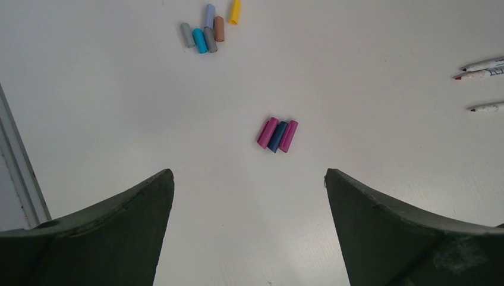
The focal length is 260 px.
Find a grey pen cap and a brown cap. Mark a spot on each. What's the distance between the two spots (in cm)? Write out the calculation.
Grey pen cap: at (207, 32), depth ≈ 33.3 cm
Brown cap: at (219, 20), depth ≈ 33.6 cm
Offset across the image ≈ 2.3 cm
Depth offset = 33.6 - 33.3 = 0.3 cm
Straight-line distance = √(offset across the image² + depth offset²) = √(2.3² + 0.3²) = 2.3 cm
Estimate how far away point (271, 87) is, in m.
0.341
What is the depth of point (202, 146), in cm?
33.7
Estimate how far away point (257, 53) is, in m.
0.343
